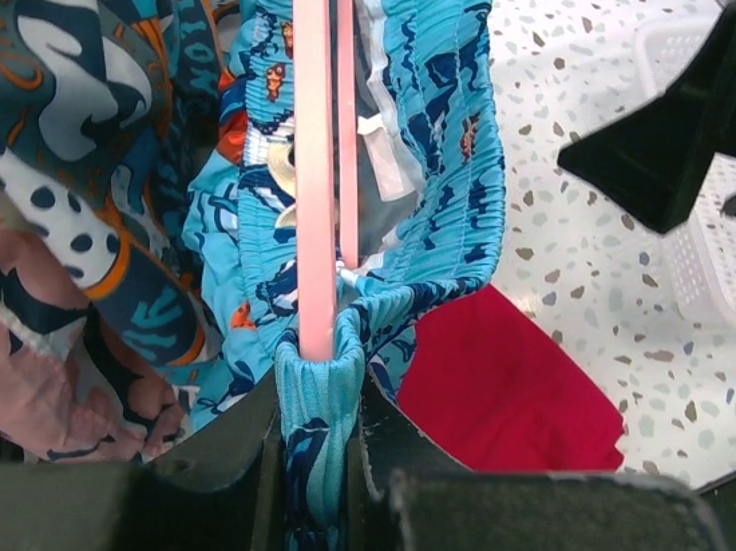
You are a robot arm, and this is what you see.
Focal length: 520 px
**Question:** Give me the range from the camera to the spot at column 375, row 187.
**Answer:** 19.9 cm.

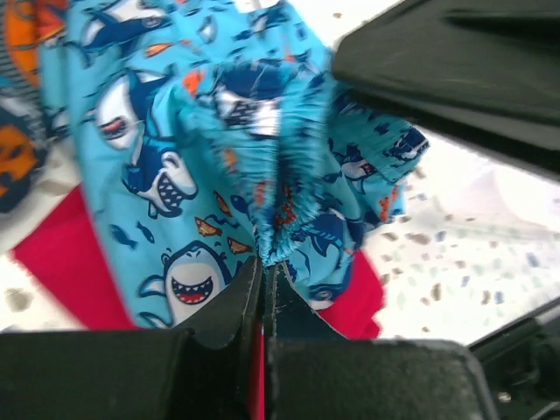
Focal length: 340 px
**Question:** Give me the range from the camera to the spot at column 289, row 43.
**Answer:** 33.8 cm.

